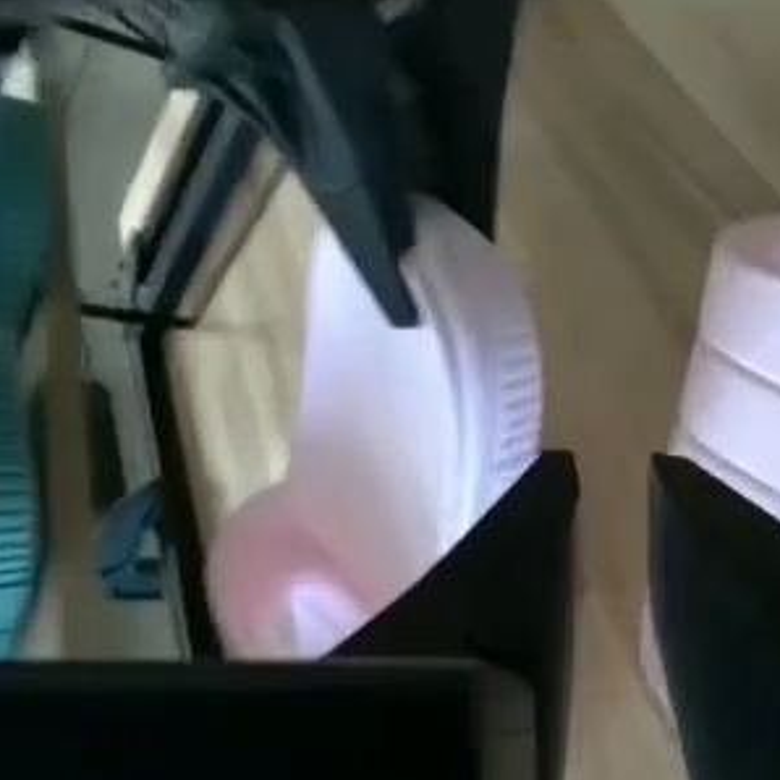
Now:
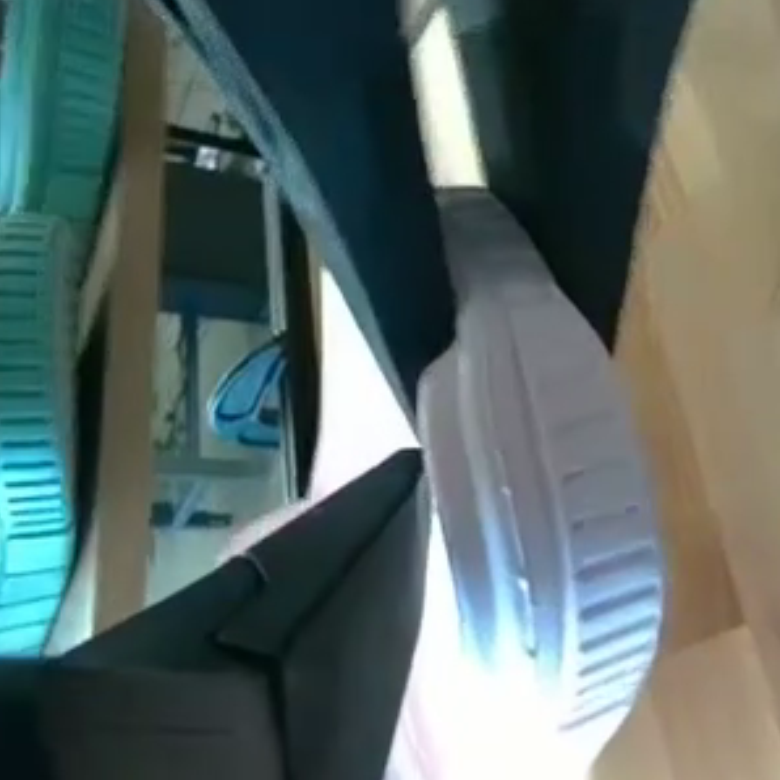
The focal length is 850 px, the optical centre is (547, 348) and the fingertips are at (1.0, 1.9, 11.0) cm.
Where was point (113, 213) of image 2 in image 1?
[40, 338]
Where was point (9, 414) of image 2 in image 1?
out of view
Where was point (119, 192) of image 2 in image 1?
[40, 327]
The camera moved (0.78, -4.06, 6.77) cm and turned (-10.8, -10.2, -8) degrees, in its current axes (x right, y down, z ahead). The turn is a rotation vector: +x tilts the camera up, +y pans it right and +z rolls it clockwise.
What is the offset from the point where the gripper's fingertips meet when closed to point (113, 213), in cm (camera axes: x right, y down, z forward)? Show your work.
Same point in image 1: (40, 338)
Lens distortion: small
Without the rotation = (40, 338) rotated by (10.8, 10.2, 8) degrees = (234, 126)
Parallax in x = 234 - 113 = 121 px
Pixels from centre = 234 - 547 = -313 px
Depth = (focal length × move right - pixels from centre × move ahead) / parallax = (850 × 0.78 - (-313) × 6.77) / 121 = (663 - (-2119.01)) / 121 = 2782.01 / 121 = 23.0 cm
Right of the camera = (x - centre x) × depth / focal length = (113 - 547) × 23.0 / 850 = -11.7 cm
Down from the camera = (y - centre y) × depth / focal length = (213 - 348) × 23.0 / 850 = -3.7 cm
From the fingertips = (right, down, depth) - fingertips = (-11.7, -3.7, 23.0) - (1.0, 1.9, 11.0) = (-12.7, -5.6, 12.0) cm
Between the fingers? no
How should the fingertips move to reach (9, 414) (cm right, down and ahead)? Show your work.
Same point in image 1: out of view, so can't triangulate
Depth ≈ 17.8 cm
Right of the camera = (x - centre x) × depth / focal length = (9 - 547) × 17.8 / 850 = -11.3 cm
Down from the camera = (y - centre y) × depth / focal length = (414 - 348) × 17.8 / 850 = 1.4 cm
From the fingertips = (right, down, depth) - fingertips = (-11.3, 1.4, 17.8) - (1.0, 1.9, 11.0) = (-12.3, -0.5, 6.8) cm
Between the fingers? no
